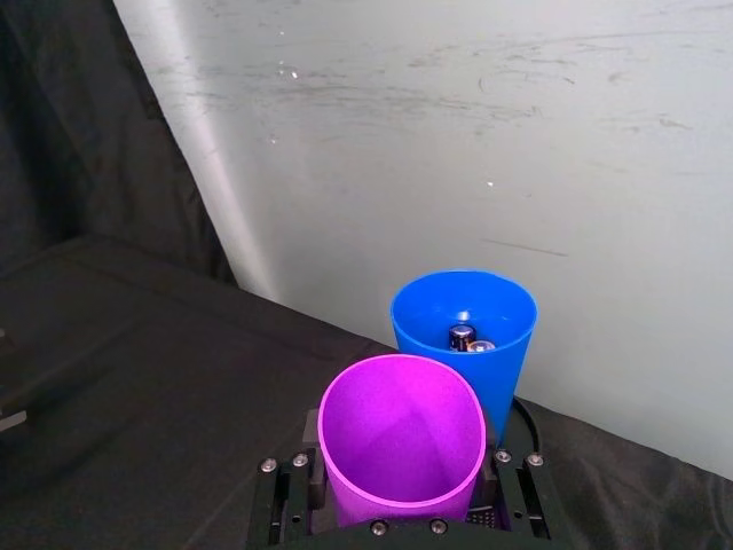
Q1. Pick the farther one: the spot at (325, 26) or the spot at (544, 118).
A1. the spot at (325, 26)

Q2. Pick the farther one: the spot at (696, 89) or the spot at (347, 197).
A2. the spot at (347, 197)

Q3. Pick the farther one: the spot at (677, 206) or the spot at (215, 182).
A3. the spot at (215, 182)

